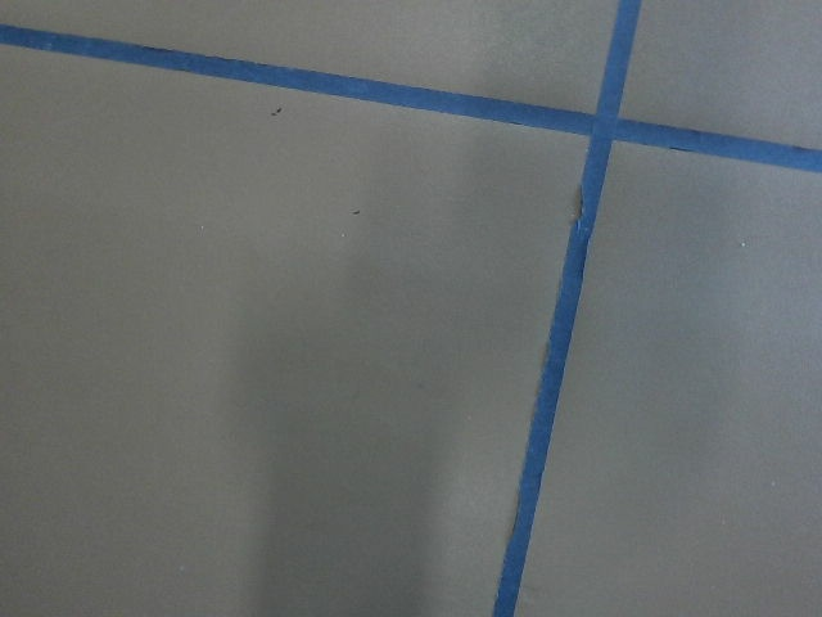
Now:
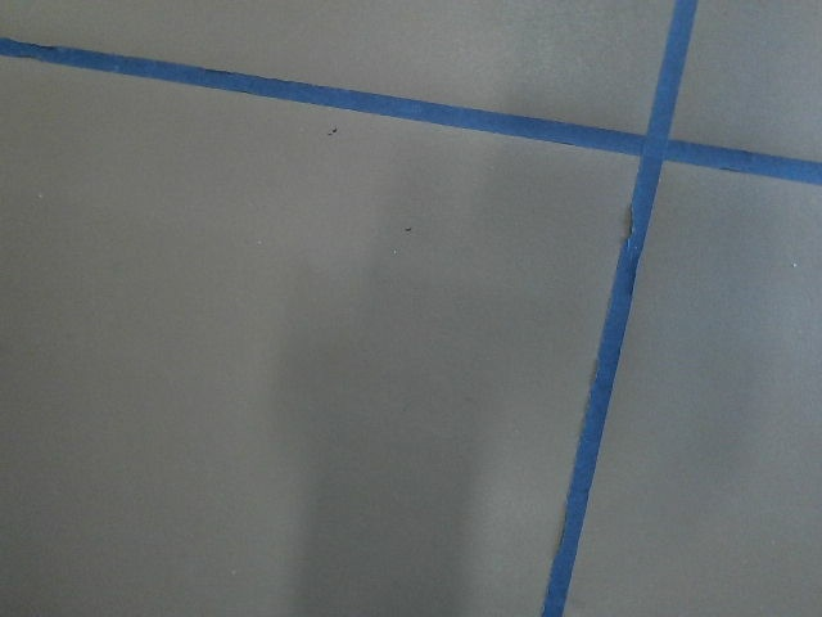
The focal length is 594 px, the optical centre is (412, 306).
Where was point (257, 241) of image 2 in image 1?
[200, 225]
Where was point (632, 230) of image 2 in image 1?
[582, 211]
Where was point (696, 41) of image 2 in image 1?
[645, 18]
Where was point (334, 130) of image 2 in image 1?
[278, 110]
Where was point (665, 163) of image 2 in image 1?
[615, 143]
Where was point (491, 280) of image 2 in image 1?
[441, 264]
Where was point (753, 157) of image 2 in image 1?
[701, 136]
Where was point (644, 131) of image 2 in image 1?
[593, 111]
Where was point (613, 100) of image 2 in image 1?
[562, 79]
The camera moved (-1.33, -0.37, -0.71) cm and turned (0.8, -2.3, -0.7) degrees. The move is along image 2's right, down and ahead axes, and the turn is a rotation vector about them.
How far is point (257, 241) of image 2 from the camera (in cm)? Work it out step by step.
In image 1: (200, 225)
Lens distortion: small
Without the rotation = (200, 225) rotated by (-0.8, 2.3, 0.7) degrees = (228, 232)
Parallax in x = 228 - 257 = -29 px
Pixels from centre = 228 - 412 = -184 px
Depth = (focal length * move right - pixels from centre * move ahead) / parallax = (594 * (-1.33) - (-184) * (-0.71)) / (-29) = (-790.02 - 130.64) / (-29) = -920.66 / (-29) = 31.7 cm
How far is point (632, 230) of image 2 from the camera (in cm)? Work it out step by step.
In image 1: (582, 211)
Lens distortion: small
Without the rotation = (582, 211) rotated by (-0.8, 2.3, 0.7) degrees = (609, 221)
Parallax in x = 609 - 632 = -23 px
Pixels from centre = 609 - 412 = 197 px
Depth = (focal length * move right - pixels from centre * move ahead) / parallax = (594 * (-1.33) - 197 * (-0.71)) / (-23) = (-790.02 - (-139.87)) / (-23) = -650.15 / (-23) = 28.3 cm
